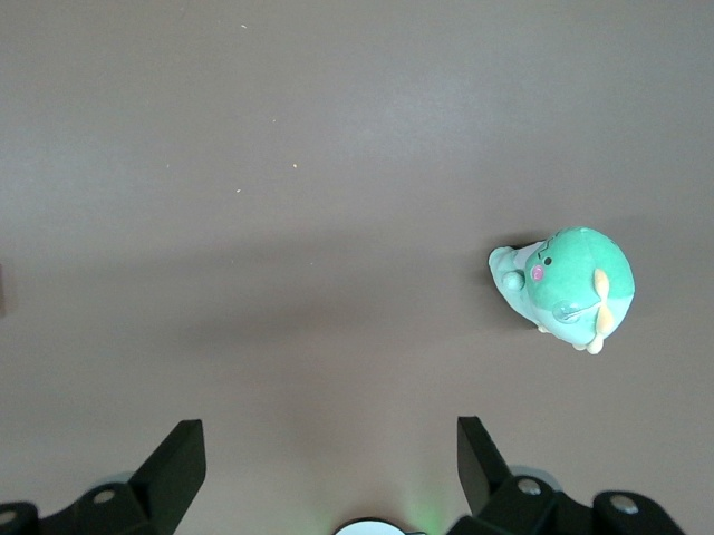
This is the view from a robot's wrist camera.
Question: Find the difference in distance from the camera, point (684, 465) versus point (450, 86).
Answer: Point (684, 465) sits deeper in the scene than point (450, 86), by 11.7 centimetres.

Question: Estimate how far from the lens point (184, 495) is.
Answer: The depth of point (184, 495) is 13.4 centimetres.

Question: Along the viewing direction, how far away is point (269, 324)?
Answer: In this image, the depth of point (269, 324) is roughly 61.7 centimetres.

Question: i need the depth for point (358, 135)
Answer: The estimated depth of point (358, 135) from the camera is 55.5 centimetres.

Question: Report the depth value at point (111, 171).
Answer: Point (111, 171) has a depth from the camera of 57.1 centimetres.

Question: How far does point (509, 239) lie from the point of view of this shot?
Answer: The camera is separated from point (509, 239) by 58.2 centimetres.

Question: How far is it from point (269, 324) over to point (450, 86)?
Answer: The distance separating point (269, 324) and point (450, 86) is roughly 40.1 centimetres.

